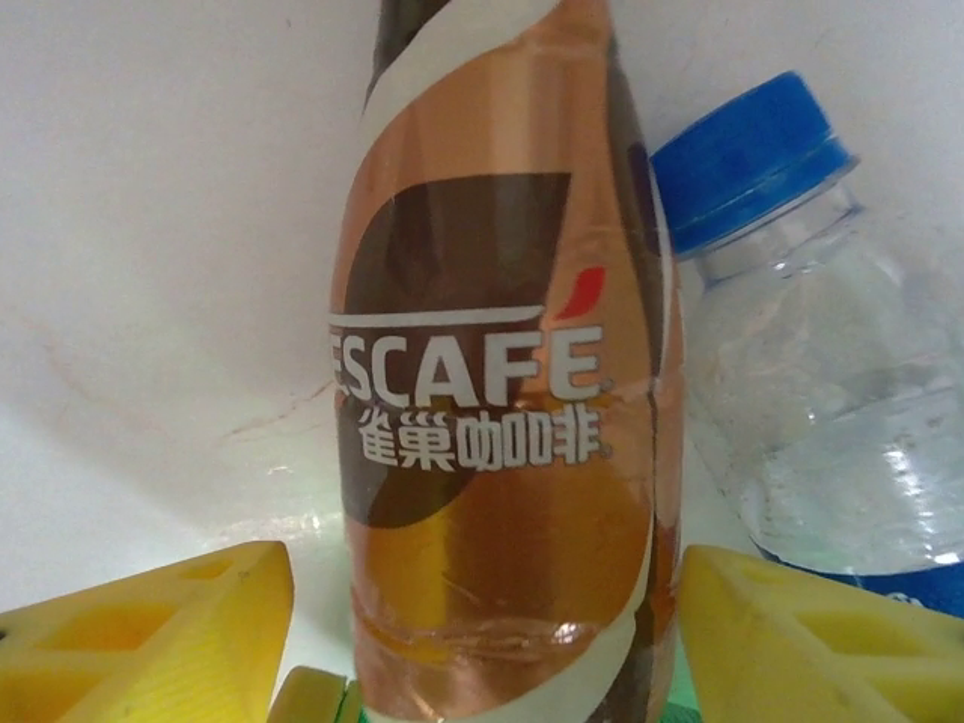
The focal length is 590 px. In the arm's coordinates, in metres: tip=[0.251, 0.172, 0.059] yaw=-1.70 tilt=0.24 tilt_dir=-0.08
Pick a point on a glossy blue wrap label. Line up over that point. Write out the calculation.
Glossy blue wrap label: at (936, 588)
Where the gripper would land: (487, 573)
Gap right in the image ≈ 0.065 m
Gap up in the image ≈ 0.003 m
Image right, in the arm's axes = (cos(yaw), sin(yaw)) = (cos(-1.70), sin(-1.70)) = (-0.129, -0.992)
Image up, in the arm's axes = (-sin(yaw), cos(yaw)) = (0.992, -0.129)
Move = gap right × image right + gap up × image up = 0.065 × (-0.129, -0.992) + 0.003 × (0.992, -0.129) = (-0.005, -0.065) m
Goal = tip + move = (0.251, 0.172) + (-0.005, -0.065) = (0.246, 0.107) m
Distance to move = √((-0.005)² + (-0.065)²) = 0.065 m
Already lined up (within 0.02 m)? 0.065 ≥ 0.02, so no
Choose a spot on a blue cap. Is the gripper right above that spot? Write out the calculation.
Blue cap: at (764, 149)
Where the gripper would land: (487, 573)
Gap right in the image ≈ 0.041 m
Gap up in the image ≈ 0.066 m
Image right, in the arm's axes = (cos(yaw), sin(yaw)) = (cos(-1.70), sin(-1.70)) = (-0.129, -0.992)
Image up, in the arm's axes = (-sin(yaw), cos(yaw)) = (0.992, -0.129)
Move = gap right × image right + gap up × image up = 0.041 × (-0.129, -0.992) + 0.066 × (0.992, -0.129) = (0.060, -0.049) m
Goal = tip + move = (0.251, 0.172) + (0.060, -0.049) = (0.311, 0.123) m
Distance to move = √(0.060² + (-0.049)²) = 0.077 m
Lined up (within 0.02 m)? 0.077 ≥ 0.02, so no
